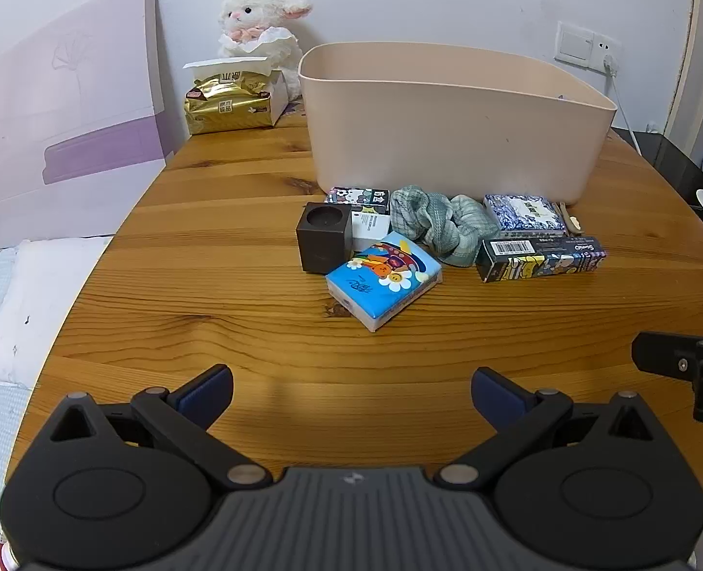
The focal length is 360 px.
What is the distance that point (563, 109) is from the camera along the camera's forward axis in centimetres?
22.7

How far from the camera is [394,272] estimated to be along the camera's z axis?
23.7 centimetres

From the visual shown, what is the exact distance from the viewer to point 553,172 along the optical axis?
278 millimetres

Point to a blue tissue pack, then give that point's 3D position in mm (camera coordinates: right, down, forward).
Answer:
[381,281], at (19, -3, 232)

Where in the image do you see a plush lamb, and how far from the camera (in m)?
(260,18), 0.445 m

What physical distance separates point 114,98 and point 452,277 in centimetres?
70.7

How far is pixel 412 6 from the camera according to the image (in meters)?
0.509

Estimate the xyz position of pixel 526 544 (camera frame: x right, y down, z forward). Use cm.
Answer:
(2.6, 3.9, 4.0)

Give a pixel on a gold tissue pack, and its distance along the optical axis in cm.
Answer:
(231,101), 44.0 cm

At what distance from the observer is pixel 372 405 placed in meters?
0.197

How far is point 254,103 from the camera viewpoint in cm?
44.0

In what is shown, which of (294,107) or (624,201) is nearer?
(624,201)

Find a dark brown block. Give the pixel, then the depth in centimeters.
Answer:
(324,236), 23.4 centimeters

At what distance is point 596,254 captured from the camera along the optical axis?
0.244m

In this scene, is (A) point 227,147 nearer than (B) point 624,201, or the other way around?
(B) point 624,201

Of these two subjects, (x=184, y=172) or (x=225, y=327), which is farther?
(x=184, y=172)

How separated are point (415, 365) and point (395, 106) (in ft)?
0.592

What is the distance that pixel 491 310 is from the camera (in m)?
0.240

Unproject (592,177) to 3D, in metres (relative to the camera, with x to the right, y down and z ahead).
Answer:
(0.307, -0.137, 0.372)

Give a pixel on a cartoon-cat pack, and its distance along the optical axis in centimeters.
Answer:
(359, 195), 29.5 centimeters

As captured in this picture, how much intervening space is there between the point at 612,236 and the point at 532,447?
1.066 ft

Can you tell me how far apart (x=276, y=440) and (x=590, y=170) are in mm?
347

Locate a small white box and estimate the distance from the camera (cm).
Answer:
[370, 224], 28.2 cm
